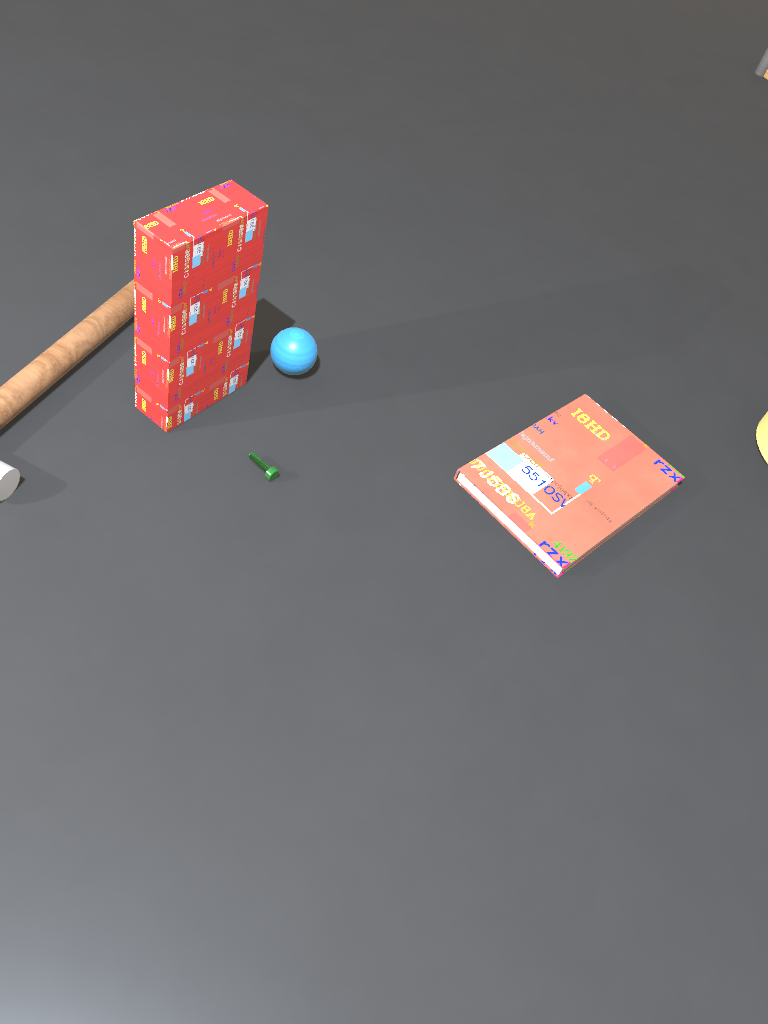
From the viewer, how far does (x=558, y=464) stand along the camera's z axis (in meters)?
0.802

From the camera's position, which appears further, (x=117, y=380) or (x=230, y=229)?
(x=117, y=380)

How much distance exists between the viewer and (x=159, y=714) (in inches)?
23.32

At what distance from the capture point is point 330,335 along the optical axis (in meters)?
0.866

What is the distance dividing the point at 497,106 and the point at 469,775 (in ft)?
3.228

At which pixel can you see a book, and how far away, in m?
[568,482], 0.790 m

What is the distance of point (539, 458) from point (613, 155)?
0.638m

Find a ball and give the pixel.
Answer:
[293,351]

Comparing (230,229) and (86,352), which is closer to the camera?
(230,229)

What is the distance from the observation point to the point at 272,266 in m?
0.913

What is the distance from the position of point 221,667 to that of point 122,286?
16.40 inches

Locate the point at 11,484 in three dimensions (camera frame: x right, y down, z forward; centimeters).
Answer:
(-28.1, -2.1, 66.8)

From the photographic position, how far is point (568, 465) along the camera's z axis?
2.636 ft

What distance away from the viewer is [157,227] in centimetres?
61.5

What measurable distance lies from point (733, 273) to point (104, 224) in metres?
0.744

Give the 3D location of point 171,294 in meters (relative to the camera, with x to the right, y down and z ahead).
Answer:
(-0.152, -0.155, 0.634)

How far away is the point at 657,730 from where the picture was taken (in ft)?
2.188

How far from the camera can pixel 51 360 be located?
73.5cm
